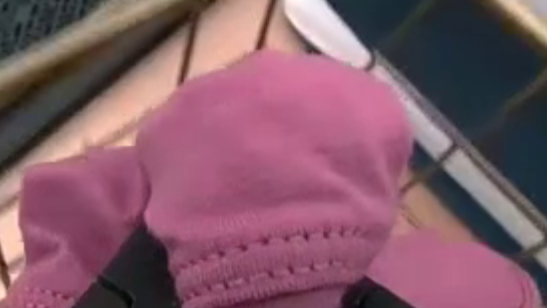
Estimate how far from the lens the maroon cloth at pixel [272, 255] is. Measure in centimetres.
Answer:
7
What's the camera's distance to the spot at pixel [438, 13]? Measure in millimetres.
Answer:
201
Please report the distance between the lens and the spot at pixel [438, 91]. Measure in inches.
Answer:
9
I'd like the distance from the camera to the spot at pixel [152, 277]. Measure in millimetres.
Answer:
77
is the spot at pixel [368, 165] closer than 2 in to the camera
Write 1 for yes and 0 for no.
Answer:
0
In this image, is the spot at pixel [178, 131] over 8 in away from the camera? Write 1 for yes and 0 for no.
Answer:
0
